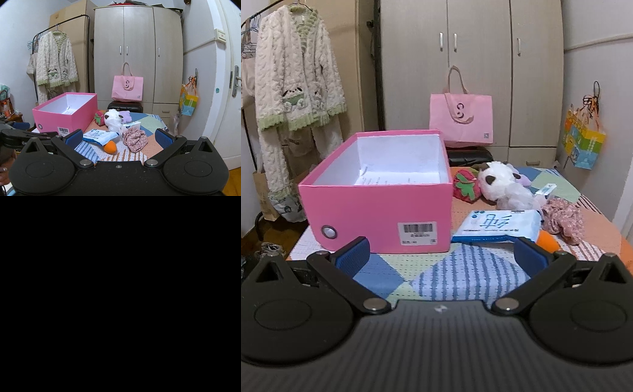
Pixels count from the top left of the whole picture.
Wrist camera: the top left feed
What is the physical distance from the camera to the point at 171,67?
1.146 metres

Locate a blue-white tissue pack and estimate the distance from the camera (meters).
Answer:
(101, 136), 0.355 meters

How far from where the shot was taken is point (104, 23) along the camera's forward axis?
1068 millimetres

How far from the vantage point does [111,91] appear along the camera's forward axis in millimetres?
1319

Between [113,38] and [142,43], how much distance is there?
1.079 ft

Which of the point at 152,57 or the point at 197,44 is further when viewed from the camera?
the point at 152,57

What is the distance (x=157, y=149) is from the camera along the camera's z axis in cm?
34.0

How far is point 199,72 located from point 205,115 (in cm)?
37.8

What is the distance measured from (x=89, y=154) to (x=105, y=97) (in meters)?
1.067

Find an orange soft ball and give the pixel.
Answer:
(110,147)

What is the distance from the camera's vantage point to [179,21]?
3.053 feet

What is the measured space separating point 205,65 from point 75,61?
141.9 cm

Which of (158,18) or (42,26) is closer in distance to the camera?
(158,18)

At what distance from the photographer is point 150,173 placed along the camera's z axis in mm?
46

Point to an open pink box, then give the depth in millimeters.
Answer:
(60, 119), 344 millimeters

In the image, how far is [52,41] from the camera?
0.913 meters

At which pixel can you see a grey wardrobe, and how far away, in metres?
[135,52], 1.150 metres

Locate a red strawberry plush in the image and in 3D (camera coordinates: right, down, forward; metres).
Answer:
(100,118), at (-0.080, 0.061, 0.486)

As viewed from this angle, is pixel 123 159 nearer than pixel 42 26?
Yes

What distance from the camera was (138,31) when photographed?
1.062 m

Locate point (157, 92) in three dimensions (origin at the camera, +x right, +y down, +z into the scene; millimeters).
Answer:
(458, -138, 1263)

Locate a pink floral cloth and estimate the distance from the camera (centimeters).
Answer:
(134, 139), 35.0 centimeters

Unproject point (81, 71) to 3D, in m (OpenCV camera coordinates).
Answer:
(-0.495, -0.439, 1.400)
